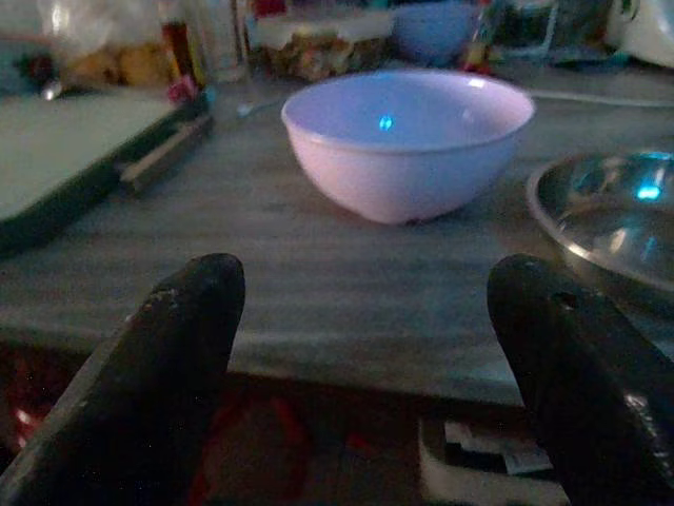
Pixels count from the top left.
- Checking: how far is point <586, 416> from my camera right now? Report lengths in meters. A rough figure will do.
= 0.06
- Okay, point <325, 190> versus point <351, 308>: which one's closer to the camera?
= point <351, 308>
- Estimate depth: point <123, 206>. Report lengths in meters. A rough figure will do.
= 0.28
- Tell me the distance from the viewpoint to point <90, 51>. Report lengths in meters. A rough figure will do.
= 0.45
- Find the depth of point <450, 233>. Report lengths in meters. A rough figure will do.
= 0.24
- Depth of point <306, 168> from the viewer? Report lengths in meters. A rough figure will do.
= 0.23
